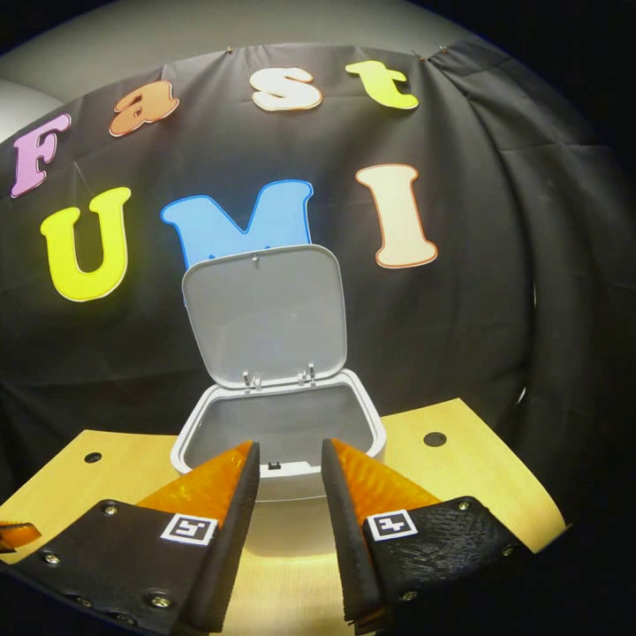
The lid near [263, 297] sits 0.33 meters from the camera.
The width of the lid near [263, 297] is 0.19 meters.
